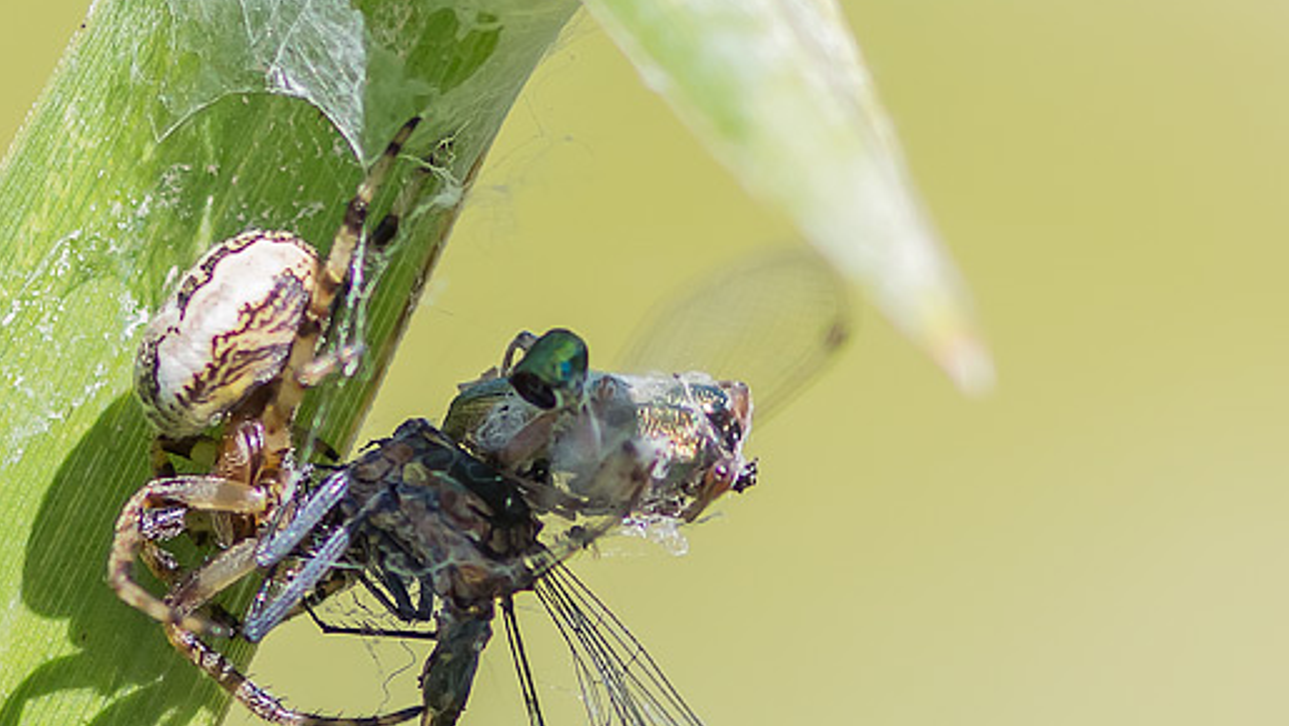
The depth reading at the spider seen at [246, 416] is 5 cm.
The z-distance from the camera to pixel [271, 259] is 5 cm.
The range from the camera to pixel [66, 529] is 5 cm.
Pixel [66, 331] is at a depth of 5 cm.
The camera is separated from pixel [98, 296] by 5 cm.
